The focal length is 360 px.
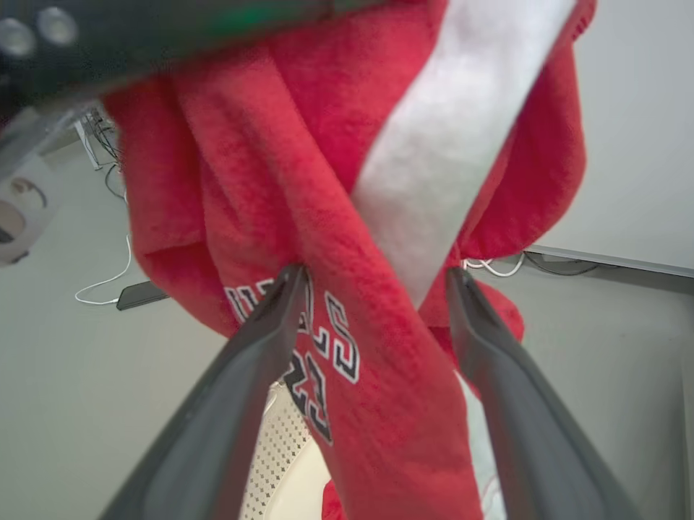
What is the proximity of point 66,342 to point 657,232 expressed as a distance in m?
1.290

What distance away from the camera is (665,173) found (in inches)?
20.47

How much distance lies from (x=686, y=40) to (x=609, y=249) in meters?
0.368

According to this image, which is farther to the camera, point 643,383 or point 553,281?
point 553,281

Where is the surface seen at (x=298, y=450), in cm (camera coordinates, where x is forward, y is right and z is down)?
(53.9, -7.4, 28.8)

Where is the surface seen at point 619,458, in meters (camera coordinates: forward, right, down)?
(0.460, 0.388, 0.287)

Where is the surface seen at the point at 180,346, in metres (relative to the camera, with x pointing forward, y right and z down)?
(0.799, -0.363, 0.189)

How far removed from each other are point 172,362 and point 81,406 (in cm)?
18.1

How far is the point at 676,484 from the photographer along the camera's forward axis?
41.9 cm

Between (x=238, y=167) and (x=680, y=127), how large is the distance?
675mm

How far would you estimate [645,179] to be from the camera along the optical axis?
53.9 centimetres

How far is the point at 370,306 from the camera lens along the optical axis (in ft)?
0.296

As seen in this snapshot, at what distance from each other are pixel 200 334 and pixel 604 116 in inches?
34.78

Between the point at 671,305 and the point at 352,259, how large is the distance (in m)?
0.841

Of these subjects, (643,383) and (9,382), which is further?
(9,382)

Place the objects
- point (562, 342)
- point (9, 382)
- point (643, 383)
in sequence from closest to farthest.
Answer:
1. point (643, 383)
2. point (562, 342)
3. point (9, 382)

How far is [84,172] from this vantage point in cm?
176.3

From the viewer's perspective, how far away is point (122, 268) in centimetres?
107.2

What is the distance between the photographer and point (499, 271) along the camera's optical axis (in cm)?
78.4

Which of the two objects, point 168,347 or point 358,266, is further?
point 168,347

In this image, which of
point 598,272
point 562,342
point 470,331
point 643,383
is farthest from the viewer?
point 598,272

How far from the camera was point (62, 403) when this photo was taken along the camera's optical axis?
28.98 inches

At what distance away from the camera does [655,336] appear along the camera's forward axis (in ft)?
1.932
